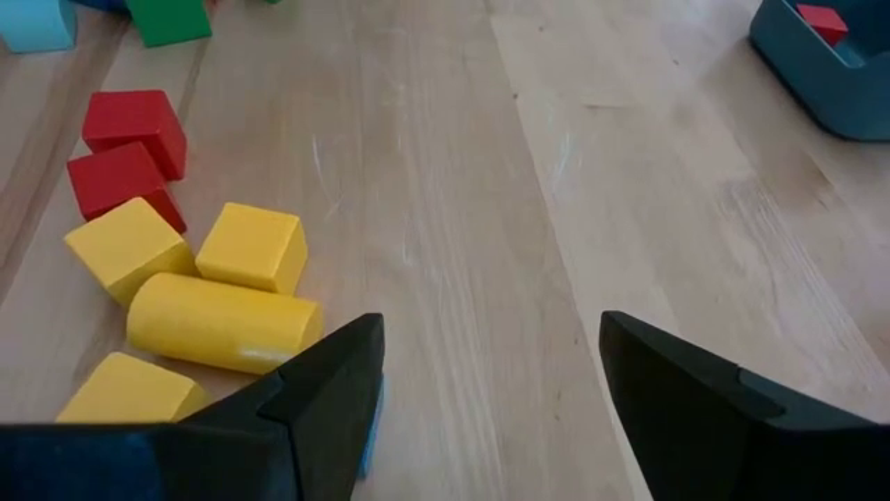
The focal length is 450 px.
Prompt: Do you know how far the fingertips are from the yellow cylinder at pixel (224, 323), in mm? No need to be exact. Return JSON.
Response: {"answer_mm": 100}

